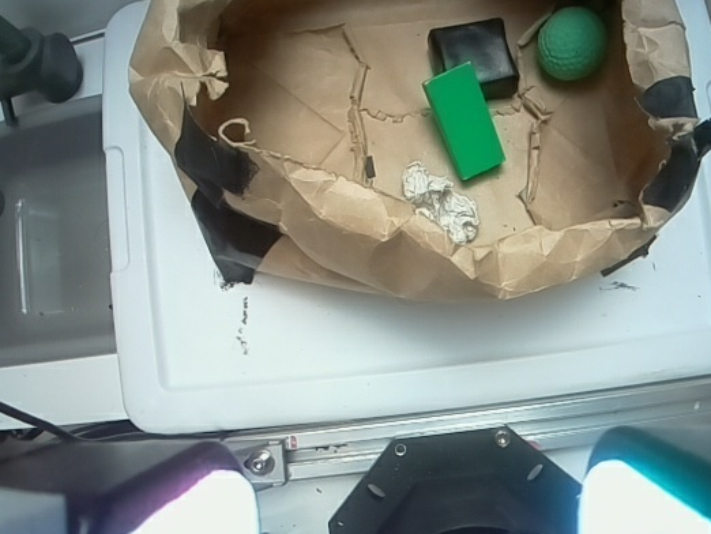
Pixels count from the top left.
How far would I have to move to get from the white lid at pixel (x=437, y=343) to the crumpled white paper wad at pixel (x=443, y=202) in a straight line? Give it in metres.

0.085 m

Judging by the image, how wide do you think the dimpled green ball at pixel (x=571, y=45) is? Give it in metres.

0.040 m

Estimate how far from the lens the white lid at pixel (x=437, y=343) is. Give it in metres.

0.277 m

